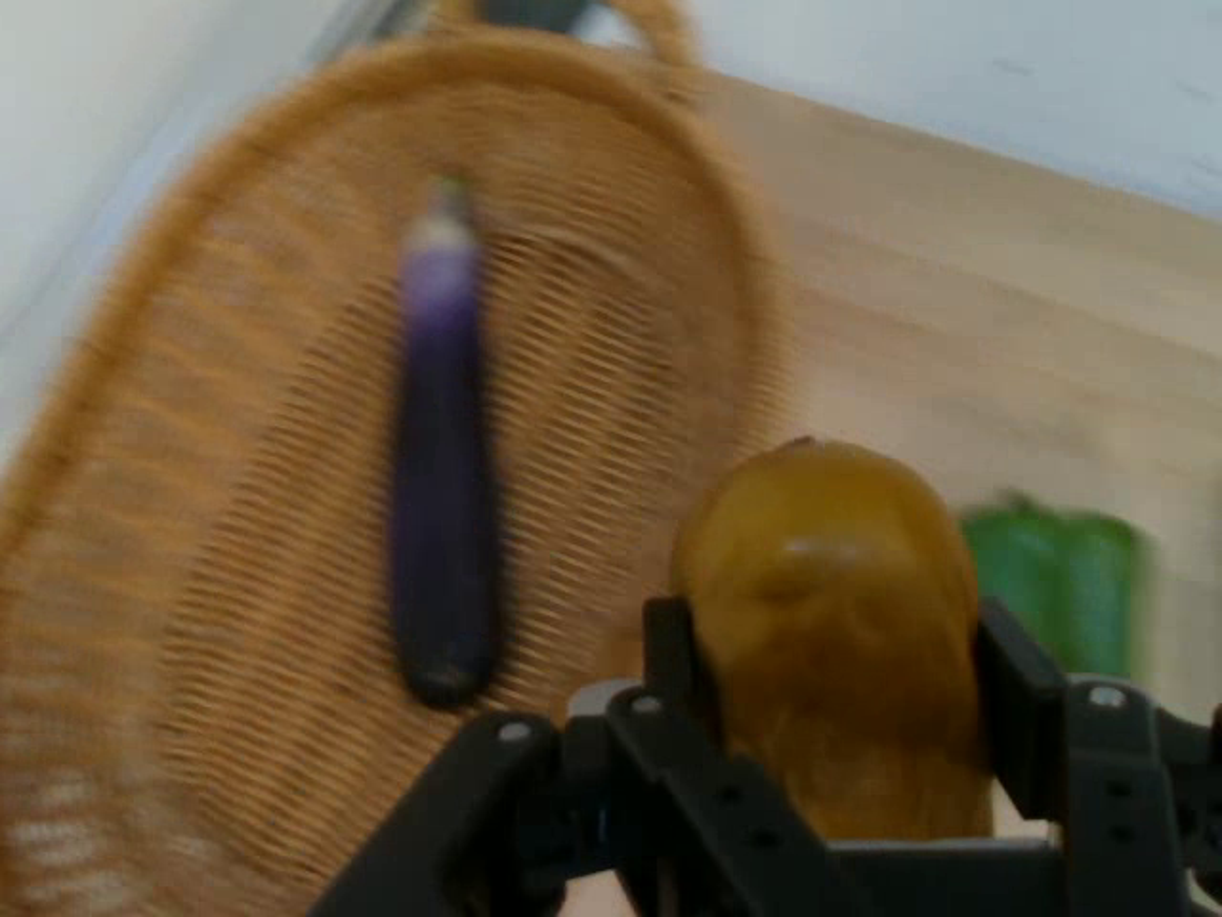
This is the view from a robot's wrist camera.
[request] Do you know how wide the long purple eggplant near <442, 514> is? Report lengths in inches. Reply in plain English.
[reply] 1.4 inches wide.
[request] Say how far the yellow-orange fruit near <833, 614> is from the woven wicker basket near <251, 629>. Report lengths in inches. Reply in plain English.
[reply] I get 13.0 inches.
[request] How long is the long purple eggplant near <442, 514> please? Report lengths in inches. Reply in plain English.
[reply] Maybe 7.4 inches.
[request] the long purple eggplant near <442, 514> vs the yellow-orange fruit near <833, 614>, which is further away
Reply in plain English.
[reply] That would be the long purple eggplant.
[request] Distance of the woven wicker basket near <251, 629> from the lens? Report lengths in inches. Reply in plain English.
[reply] 17.4 inches, roughly.
